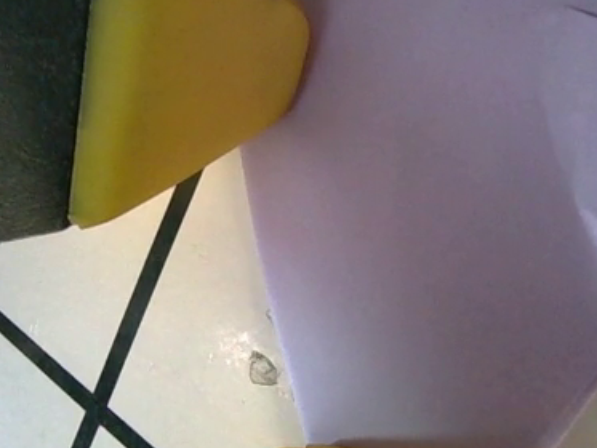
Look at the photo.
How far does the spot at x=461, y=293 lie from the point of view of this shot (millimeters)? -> 83 millimeters
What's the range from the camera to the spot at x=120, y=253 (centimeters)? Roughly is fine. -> 11 centimeters
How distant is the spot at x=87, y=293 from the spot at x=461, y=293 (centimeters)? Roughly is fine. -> 7 centimeters
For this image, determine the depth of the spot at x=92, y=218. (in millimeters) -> 70 millimeters
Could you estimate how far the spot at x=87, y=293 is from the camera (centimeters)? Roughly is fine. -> 12 centimeters
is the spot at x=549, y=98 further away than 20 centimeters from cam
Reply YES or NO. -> NO
